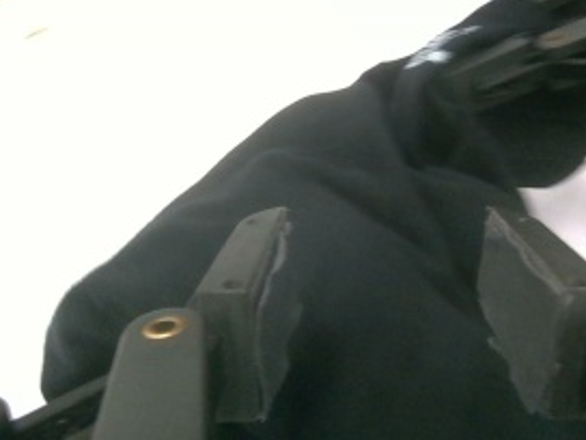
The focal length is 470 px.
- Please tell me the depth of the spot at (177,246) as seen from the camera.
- 16.5 centimetres.
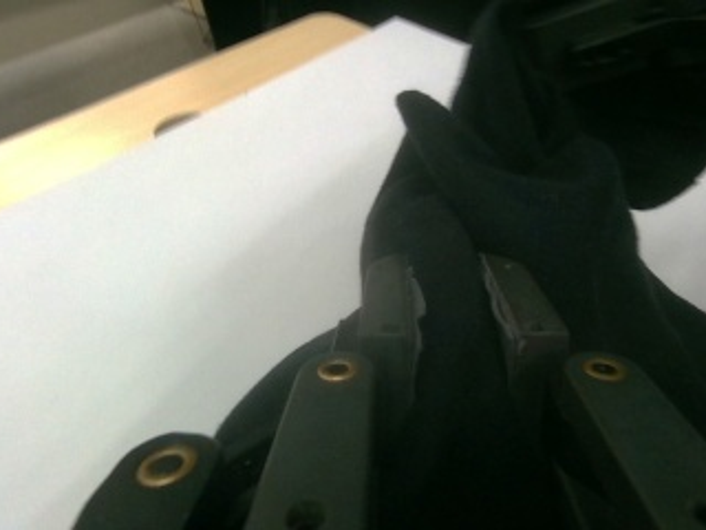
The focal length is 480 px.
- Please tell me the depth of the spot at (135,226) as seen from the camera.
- 29.6 centimetres.
